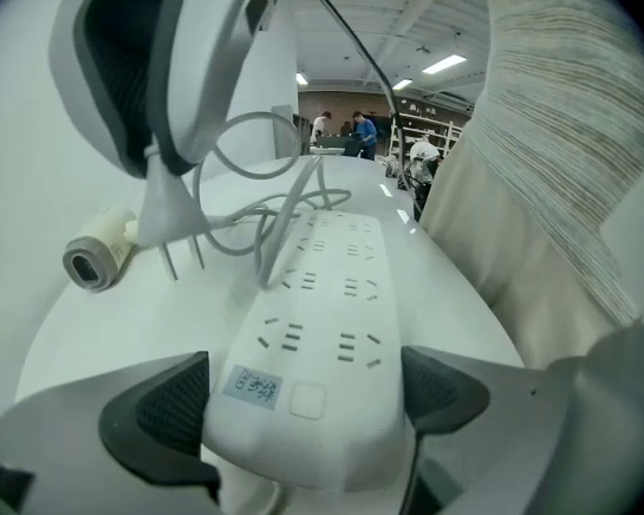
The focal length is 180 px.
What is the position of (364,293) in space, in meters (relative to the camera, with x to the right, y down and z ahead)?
(0.028, 0.023, 0.113)

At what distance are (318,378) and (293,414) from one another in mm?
20

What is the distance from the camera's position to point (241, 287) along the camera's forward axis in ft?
0.487

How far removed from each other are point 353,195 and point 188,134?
34.4cm

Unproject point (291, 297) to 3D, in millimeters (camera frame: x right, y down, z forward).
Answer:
(-19, 24, 105)

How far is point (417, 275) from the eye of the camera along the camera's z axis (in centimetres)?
17.4

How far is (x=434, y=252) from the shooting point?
21.0 cm

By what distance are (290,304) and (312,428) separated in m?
0.066

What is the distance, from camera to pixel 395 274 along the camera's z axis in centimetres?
17.3

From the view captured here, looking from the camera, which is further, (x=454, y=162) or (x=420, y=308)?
(x=454, y=162)

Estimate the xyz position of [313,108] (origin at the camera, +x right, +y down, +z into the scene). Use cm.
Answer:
(-12.5, -315.3, 317.3)

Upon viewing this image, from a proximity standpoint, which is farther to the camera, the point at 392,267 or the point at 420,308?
the point at 392,267

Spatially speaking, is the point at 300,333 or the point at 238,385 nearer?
the point at 238,385

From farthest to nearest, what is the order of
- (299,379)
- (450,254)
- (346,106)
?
(346,106)
(450,254)
(299,379)

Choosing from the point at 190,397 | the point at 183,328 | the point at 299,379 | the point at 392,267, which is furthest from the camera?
the point at 392,267

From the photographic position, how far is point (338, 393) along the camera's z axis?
2.77 inches

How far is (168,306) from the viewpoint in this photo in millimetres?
124

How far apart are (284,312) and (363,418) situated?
0.068 m

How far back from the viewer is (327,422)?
6.0cm

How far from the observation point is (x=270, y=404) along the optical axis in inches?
2.47

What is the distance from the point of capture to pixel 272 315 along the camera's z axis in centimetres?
9.6

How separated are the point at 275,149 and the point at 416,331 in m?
1.164

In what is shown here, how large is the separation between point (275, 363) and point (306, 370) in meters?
0.016
